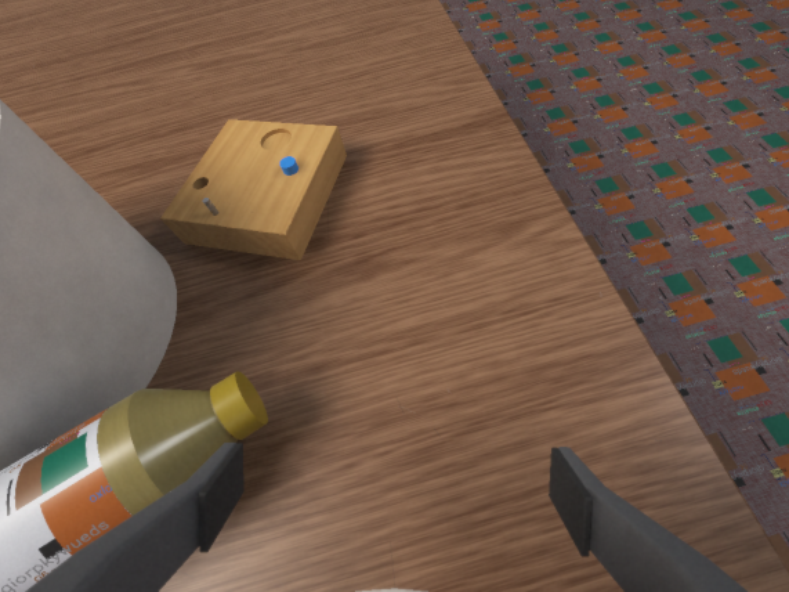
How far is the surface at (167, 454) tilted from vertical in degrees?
45°.

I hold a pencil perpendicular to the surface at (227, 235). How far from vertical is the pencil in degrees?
90°.

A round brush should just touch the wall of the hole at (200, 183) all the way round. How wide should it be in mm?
12 millimeters.

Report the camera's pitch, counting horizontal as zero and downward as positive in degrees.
60°.

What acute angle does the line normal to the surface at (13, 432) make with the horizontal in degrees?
1°.

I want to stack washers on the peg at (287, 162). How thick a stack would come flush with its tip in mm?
8 millimeters.

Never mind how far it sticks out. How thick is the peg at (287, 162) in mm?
11 millimeters.

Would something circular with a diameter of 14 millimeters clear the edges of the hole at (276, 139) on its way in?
Yep.

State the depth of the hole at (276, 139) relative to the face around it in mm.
4 millimeters.

